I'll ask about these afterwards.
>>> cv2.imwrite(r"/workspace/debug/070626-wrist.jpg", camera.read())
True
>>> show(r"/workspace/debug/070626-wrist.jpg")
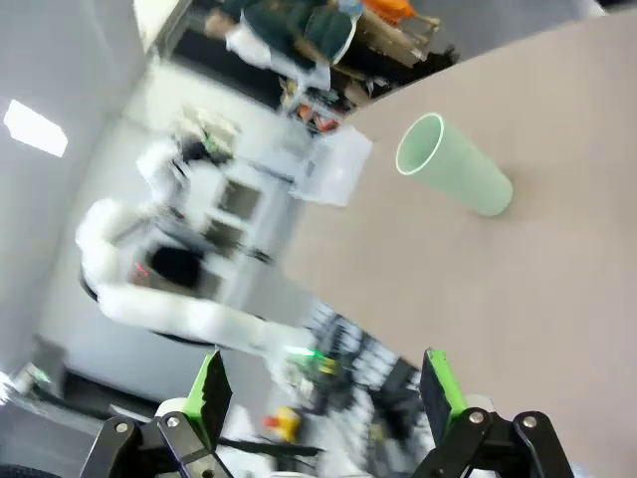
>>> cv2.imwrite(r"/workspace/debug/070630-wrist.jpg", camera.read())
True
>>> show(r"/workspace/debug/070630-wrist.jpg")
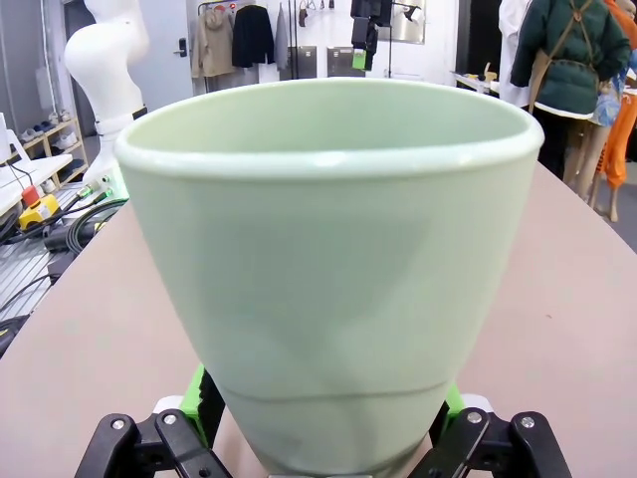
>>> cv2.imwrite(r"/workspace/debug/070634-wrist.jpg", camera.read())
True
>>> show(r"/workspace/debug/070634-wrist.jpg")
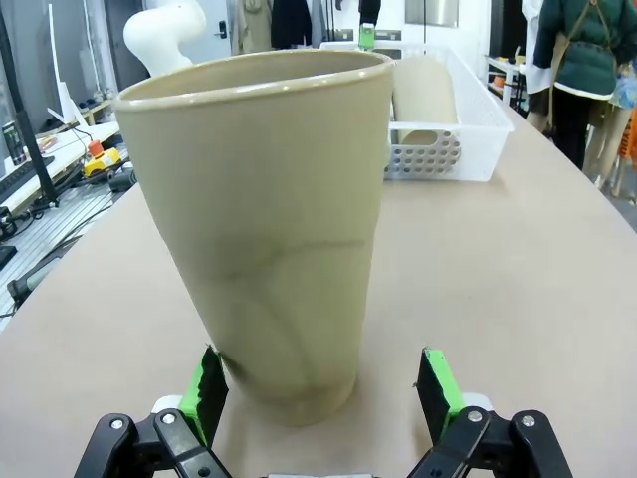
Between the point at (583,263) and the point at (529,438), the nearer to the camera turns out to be the point at (529,438).
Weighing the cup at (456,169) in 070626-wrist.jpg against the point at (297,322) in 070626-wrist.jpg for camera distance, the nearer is the cup at (456,169) in 070626-wrist.jpg.
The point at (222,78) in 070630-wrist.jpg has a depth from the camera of 3.4 meters.
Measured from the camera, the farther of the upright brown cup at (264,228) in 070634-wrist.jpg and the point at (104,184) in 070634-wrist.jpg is the point at (104,184) in 070634-wrist.jpg.
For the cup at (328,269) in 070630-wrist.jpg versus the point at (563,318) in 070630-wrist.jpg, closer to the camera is the cup at (328,269) in 070630-wrist.jpg.
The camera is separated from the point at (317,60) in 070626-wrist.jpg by 2.1 meters.
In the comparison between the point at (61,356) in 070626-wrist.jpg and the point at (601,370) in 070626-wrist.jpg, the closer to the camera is the point at (601,370) in 070626-wrist.jpg.
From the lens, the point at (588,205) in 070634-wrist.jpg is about 0.3 meters away.
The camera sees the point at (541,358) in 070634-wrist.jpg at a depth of 0.2 meters.
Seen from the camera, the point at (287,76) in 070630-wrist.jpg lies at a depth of 3.4 meters.
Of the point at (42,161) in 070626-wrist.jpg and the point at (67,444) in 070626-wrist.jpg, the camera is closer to the point at (42,161) in 070626-wrist.jpg.
